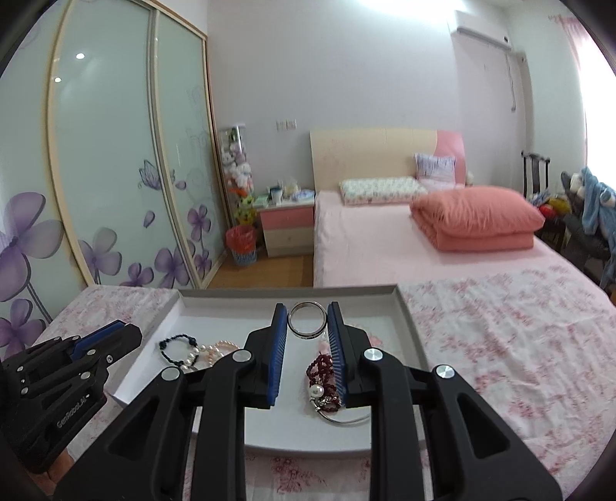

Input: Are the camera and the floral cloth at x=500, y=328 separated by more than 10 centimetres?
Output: yes
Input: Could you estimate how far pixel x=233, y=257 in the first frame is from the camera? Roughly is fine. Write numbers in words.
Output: two hundred thirteen centimetres
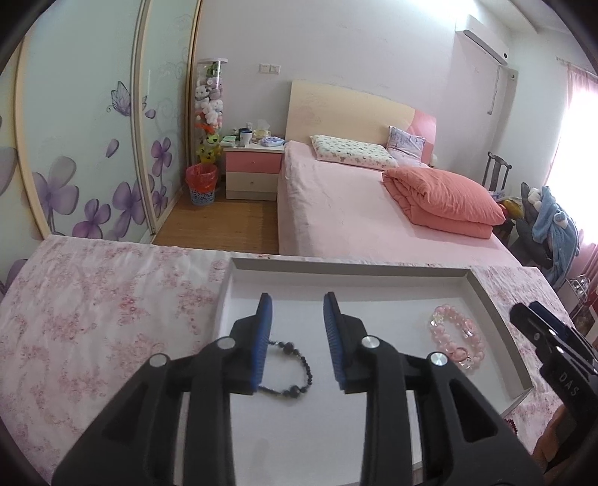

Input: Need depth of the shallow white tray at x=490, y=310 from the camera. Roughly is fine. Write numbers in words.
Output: twenty-two centimetres
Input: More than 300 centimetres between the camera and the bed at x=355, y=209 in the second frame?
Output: no
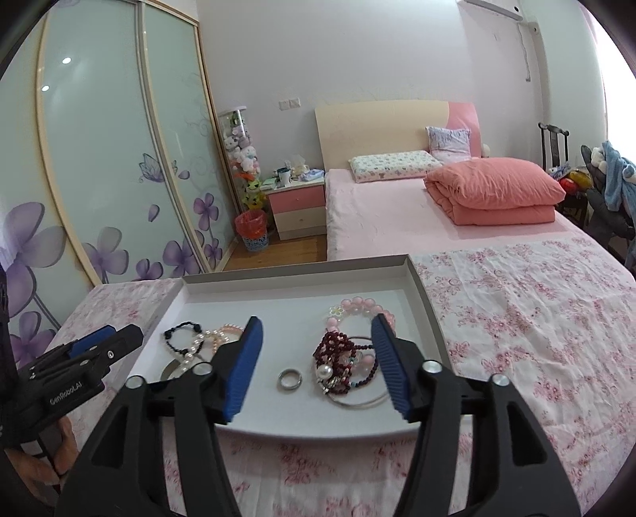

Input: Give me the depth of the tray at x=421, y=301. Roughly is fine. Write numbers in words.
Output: twenty-four centimetres
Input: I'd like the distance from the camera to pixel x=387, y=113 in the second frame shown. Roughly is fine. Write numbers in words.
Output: one hundred seventy-five centimetres
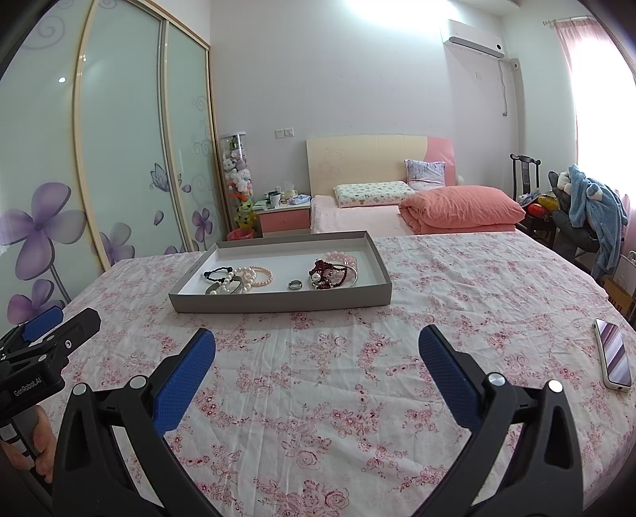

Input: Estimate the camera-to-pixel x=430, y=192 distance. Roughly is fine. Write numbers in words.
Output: one hundred thirty-three centimetres
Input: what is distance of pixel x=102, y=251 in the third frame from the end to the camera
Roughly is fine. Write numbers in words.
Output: twenty-four centimetres
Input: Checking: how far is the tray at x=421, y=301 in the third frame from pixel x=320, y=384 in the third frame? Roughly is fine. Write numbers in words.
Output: thirteen centimetres
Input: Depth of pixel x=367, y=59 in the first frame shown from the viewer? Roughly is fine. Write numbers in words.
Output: one hundred fifty-eight centimetres
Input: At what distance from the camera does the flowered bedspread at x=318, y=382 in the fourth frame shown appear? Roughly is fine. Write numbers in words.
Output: twenty-two centimetres
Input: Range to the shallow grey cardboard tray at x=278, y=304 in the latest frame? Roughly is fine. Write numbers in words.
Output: thirty-two centimetres
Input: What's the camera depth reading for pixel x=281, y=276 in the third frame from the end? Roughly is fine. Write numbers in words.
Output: twenty-four centimetres
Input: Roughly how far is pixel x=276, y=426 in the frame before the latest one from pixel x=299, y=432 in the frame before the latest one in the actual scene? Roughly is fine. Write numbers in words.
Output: two centimetres
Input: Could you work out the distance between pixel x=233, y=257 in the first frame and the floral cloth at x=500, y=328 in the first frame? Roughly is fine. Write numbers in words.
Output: two hundred thirteen centimetres
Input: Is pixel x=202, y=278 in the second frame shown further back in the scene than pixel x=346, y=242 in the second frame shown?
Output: no
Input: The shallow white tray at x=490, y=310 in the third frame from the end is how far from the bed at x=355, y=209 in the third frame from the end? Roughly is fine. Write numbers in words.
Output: ninety centimetres
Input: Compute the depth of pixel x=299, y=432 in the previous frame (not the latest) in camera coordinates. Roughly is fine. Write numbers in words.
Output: sixteen centimetres
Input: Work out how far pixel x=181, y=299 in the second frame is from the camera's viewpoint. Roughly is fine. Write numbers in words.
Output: twenty-one centimetres
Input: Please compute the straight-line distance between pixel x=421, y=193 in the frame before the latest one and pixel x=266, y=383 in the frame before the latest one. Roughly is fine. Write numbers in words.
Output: one hundred thirty-nine centimetres
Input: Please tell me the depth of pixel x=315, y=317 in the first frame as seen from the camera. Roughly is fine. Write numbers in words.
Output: thirteen centimetres
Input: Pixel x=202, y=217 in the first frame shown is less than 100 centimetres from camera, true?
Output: no
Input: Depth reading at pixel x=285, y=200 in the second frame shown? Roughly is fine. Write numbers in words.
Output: one hundred thirty-two centimetres
